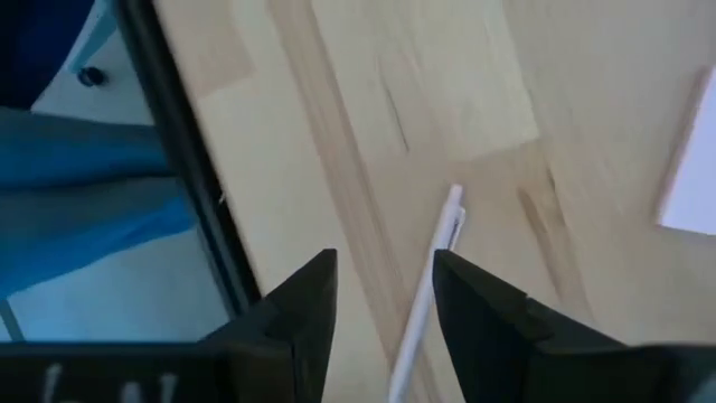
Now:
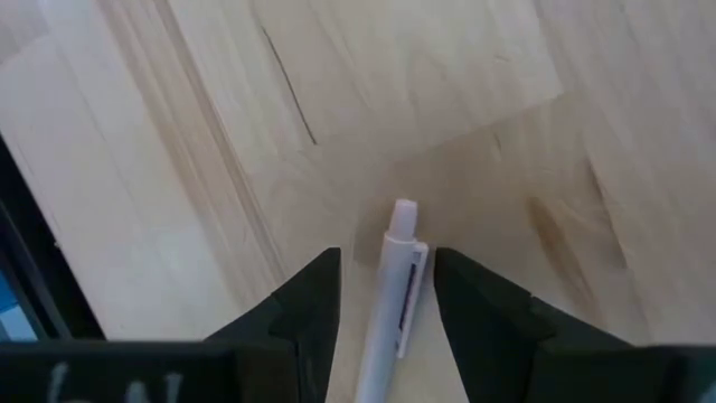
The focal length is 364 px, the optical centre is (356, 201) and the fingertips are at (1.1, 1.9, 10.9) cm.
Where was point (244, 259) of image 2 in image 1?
[358, 213]
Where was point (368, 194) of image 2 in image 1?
[435, 178]
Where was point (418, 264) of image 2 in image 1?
[460, 219]
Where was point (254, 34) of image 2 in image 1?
[381, 90]
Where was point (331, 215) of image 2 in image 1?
[413, 189]
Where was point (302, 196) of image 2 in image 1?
[397, 177]
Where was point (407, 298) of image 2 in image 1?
[451, 241]
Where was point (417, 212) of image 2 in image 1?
[462, 191]
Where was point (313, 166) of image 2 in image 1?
[406, 162]
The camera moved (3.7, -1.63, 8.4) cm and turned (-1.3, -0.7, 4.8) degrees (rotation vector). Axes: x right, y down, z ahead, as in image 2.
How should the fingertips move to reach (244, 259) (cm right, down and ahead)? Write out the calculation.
Match in image 1: (358, 213)
Lens distortion: small
Without the rotation = (358, 213) rotated by (1.3, 0.7, -4.8) degrees = (363, 204)
Parallax in x = 363 - 244 = 119 px
Pixels from centre = 363 - 356 = 7 px
Depth = (focal length * move right - pixels from centre * move ahead) / parallax = (364 * 3.7 - 7 * 8.4) / 119 = (1346.8 - 58.8) / 119 = 1288 / 119 = 10.8 cm
Right of the camera = (x - centre x) * depth / focal length = (244 - 356) * 10.8 / 364 = -3.3 cm
Down from the camera = (y - centre y) * depth / focal length = (259 - 201) * 10.8 / 364 = 1.7 cm
From the fingertips = (right, down, depth) - fingertips = (-3.3, 1.7, 10.8) - (1.1, 1.9, 10.9) = (-4.4, -0.2, -0.1) cm
Between the fingers? maybe
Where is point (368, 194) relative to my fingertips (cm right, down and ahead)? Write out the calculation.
Match in image 1: (435, 178)
Lens distortion: small
Without the rotation = (435, 178) rotated by (1.3, 0.7, -4.8) degrees = (437, 163)
Parallax in x = 437 - 368 = 69 px
Pixels from centre = 437 - 356 = 81 px
Depth = (focal length * move right - pixels from centre * move ahead) / parallax = (364 * 3.7 - 81 * 8.4) / 69 = (1346.8 - 680.4) / 69 = 666.4 / 69 = 9.7 cm
Right of the camera = (x - centre x) * depth / focal length = (368 - 356) * 9.7 / 364 = 0.3 cm
Down from the camera = (y - centre y) * depth / focal length = (194 - 201) * 9.7 / 364 = -0.2 cm
From the fingertips = (right, down, depth) - fingertips = (0.3, -0.2, 9.7) - (1.1, 1.9, 10.9) = (-0.8, -2.1, -1.2) cm
Between the fingers? no
